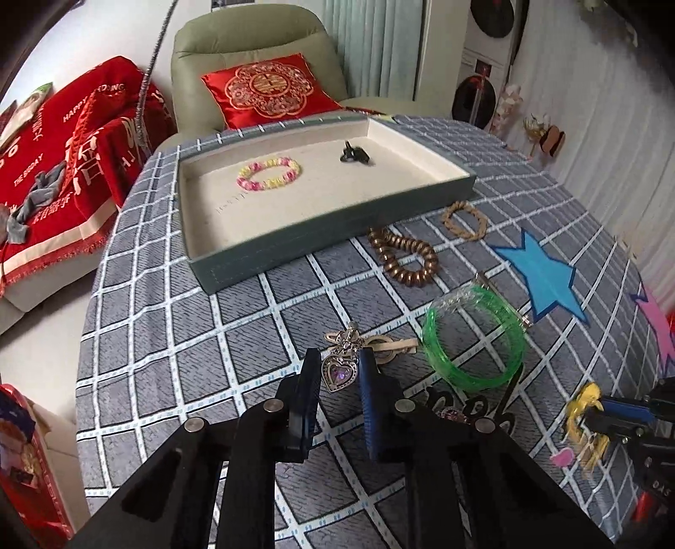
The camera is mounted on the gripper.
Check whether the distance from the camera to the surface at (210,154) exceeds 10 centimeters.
Yes

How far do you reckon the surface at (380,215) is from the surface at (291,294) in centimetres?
9.8 centimeters

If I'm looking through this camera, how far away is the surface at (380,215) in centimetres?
20.7 centimeters

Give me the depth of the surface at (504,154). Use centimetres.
41.6 centimeters

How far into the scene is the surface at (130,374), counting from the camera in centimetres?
13.0 centimeters

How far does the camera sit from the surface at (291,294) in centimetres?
17.5 centimeters

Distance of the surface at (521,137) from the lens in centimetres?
150.5 centimeters

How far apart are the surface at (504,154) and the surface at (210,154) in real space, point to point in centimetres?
54.3 centimeters

